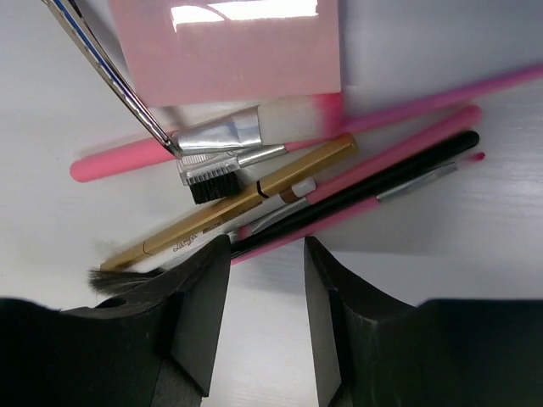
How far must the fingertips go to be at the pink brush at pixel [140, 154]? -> about 6.6 centimeters
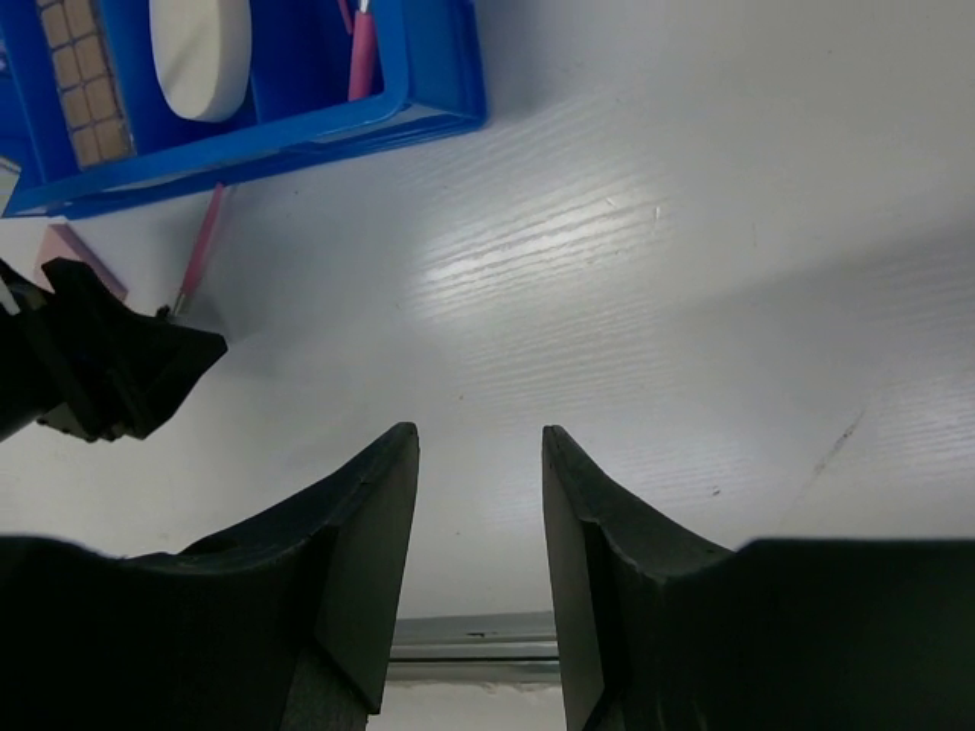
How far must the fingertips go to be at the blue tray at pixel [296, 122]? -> about 15.7 centimeters
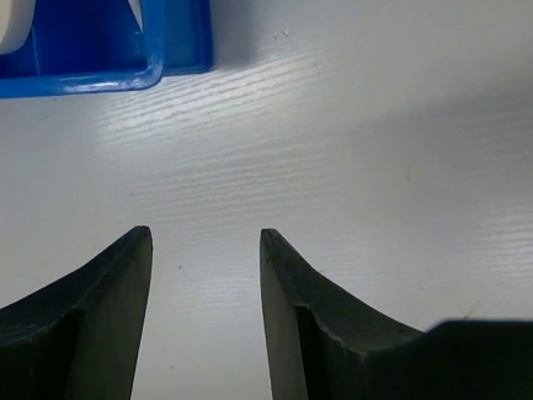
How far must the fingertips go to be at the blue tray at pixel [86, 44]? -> about 20.5 centimeters
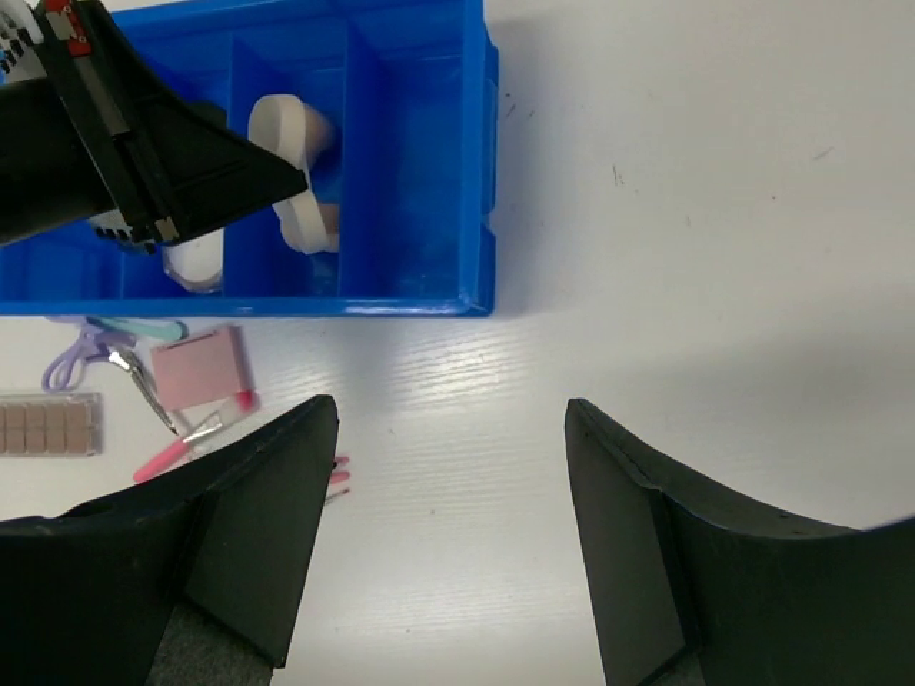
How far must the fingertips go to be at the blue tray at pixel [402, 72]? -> about 33.1 centimeters
